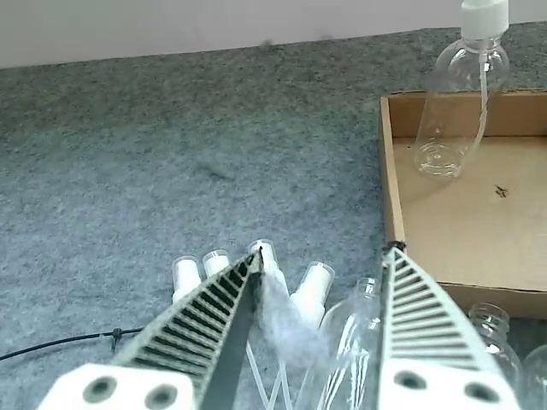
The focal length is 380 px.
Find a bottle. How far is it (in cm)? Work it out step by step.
Location: (473, 64)
Opposite edges: (433, 73), (492, 98)
Span in pixels = sqrt((492 - 433)^2 + (98 - 73)^2) = 64 px
True span ≈ 3.9 cm
Depth = focal length * true span / span in pixels = 380 * 3.9 / 64 = 23.2 cm
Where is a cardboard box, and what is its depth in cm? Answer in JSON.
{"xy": [473, 230], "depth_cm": 25.5}
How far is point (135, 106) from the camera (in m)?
0.378
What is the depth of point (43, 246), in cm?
28.8
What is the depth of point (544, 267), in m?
0.234
